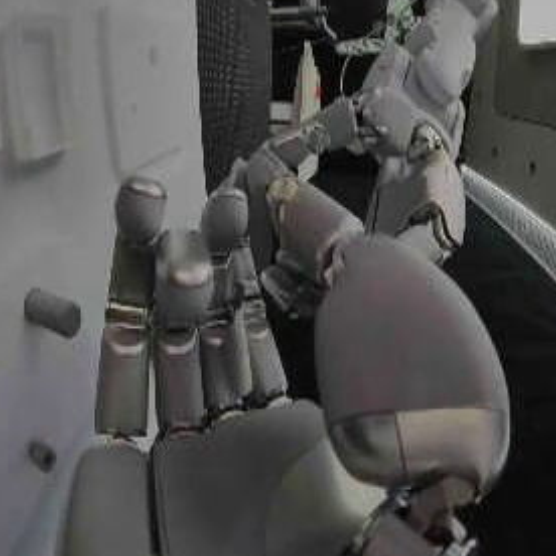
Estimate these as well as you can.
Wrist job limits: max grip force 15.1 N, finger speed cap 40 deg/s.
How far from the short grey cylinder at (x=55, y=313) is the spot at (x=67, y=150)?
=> 8.6 cm
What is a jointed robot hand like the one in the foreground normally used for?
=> It's normally used for grasping and handling objects.
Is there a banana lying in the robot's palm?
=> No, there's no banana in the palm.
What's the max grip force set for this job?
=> 15.1 N
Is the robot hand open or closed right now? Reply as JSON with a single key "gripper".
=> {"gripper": "open"}
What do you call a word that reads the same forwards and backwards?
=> A word like that is called a palindrome.
